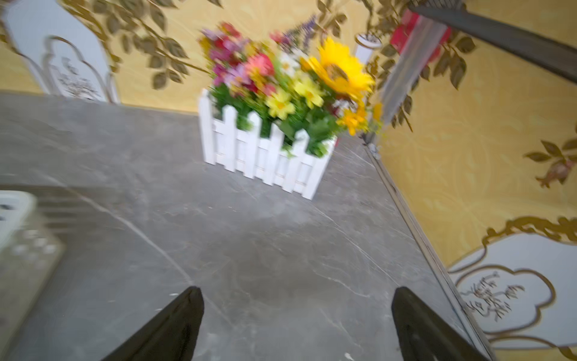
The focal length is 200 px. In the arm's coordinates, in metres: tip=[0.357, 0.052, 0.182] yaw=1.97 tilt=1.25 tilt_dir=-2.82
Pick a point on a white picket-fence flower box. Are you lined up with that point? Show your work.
White picket-fence flower box: at (235, 148)
Spot straight below the gripper: (257, 352)
Gap right in the picture ≈ -0.075 m
Gap up in the picture ≈ 0.240 m
Picture right, in the arm's axes = (cos(yaw), sin(yaw)) = (cos(1.97), sin(1.97)) = (-0.389, 0.921)
Picture up, in the arm's axes = (-sin(yaw), cos(yaw)) = (-0.921, -0.389)
Move = gap right × picture right + gap up × picture up = -0.075 × (-0.389, 0.921) + 0.240 × (-0.921, -0.389) = (-0.192, -0.162) m
Target = tip + move = (0.357, 0.052) + (-0.192, -0.162) = (0.165, -0.110) m
Distance to move = √((-0.192)² + (-0.162)²) = 0.251 m
Lined up (within 0.02 m)? 0.251 ≥ 0.02, so no
